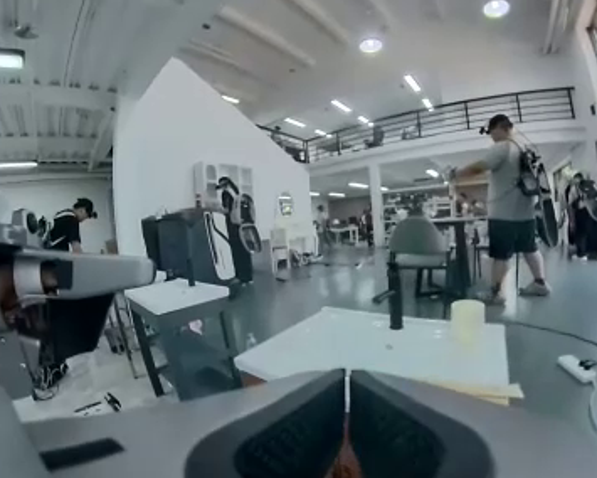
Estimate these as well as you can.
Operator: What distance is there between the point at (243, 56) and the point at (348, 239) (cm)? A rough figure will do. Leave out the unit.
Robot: 640
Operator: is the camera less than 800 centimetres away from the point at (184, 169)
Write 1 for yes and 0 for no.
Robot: 1
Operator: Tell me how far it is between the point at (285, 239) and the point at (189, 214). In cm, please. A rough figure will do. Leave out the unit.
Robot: 236
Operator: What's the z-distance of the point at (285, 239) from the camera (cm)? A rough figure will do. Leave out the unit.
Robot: 482
